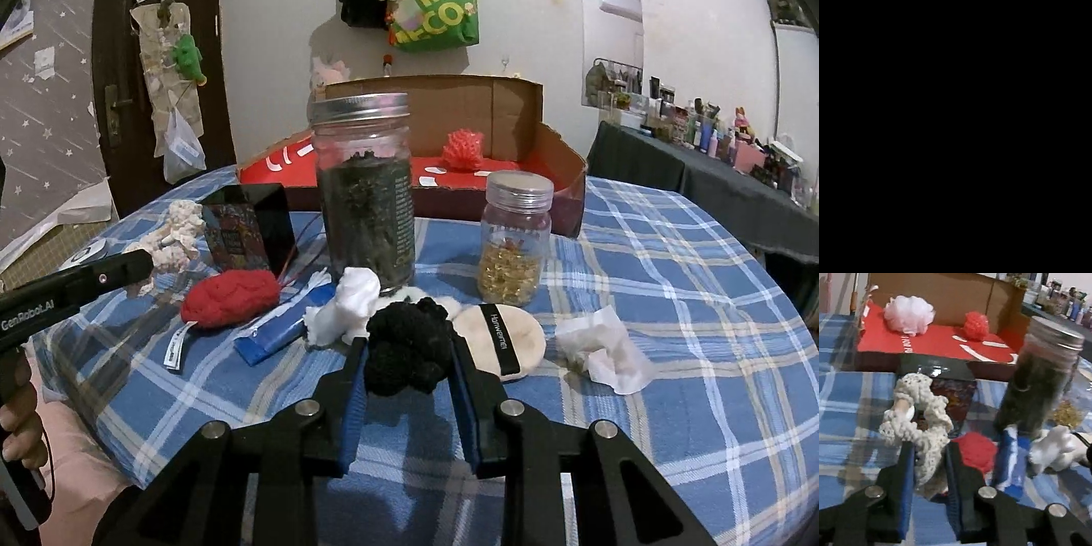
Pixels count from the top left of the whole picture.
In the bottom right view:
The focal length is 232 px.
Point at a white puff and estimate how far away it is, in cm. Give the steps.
Location: (909, 313)
Edges: (884, 307), (932, 322)
Size in the image = sqrt((932 - 884)^2 + (322 - 307)^2) = 50 px
Physical size: about 9.6 cm
Distance from the camera = focal length * physical size / size in the image = 232 * 9.6 / 50 = 44.5 cm
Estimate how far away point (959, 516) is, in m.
0.068
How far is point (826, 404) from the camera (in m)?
0.221
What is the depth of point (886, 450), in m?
0.190
